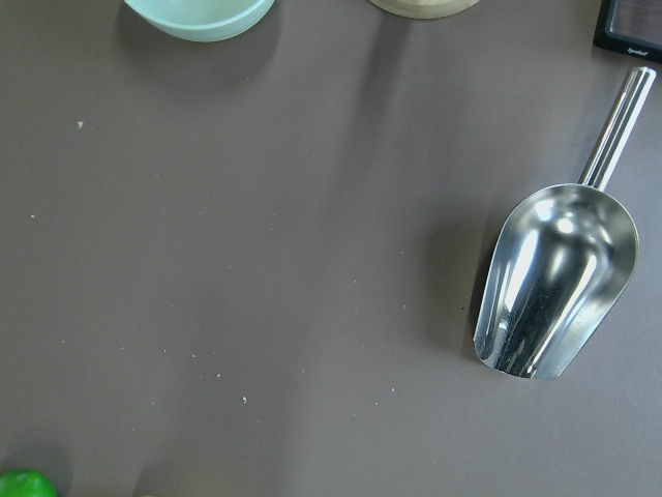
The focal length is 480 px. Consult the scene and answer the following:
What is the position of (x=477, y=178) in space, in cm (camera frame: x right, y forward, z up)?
(11.7, 38.5, 5.5)

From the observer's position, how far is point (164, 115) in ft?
1.27

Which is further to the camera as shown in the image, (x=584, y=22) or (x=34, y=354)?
(x=584, y=22)

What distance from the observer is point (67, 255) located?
1.233ft

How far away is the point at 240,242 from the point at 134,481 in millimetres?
196

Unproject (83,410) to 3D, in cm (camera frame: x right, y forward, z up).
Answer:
(-18.9, 36.3, -12.4)

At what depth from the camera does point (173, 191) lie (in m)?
0.38

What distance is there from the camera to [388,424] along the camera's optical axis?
1.194 feet

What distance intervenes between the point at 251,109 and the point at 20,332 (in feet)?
0.82

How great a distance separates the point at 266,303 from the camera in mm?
373

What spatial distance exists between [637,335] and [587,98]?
194 millimetres

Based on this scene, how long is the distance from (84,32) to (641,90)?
43.2 cm

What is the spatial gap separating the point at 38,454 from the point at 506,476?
0.35 metres

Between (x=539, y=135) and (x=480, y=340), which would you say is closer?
(x=480, y=340)

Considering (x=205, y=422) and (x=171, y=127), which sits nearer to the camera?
(x=205, y=422)

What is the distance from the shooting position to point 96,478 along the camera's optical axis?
0.36 metres

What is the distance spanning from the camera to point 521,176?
1.263ft

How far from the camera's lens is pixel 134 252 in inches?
14.82

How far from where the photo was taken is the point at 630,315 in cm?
37.4

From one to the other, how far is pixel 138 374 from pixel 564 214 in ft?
1.12

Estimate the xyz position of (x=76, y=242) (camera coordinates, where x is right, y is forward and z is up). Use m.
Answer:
(-0.202, 0.377, 0.003)
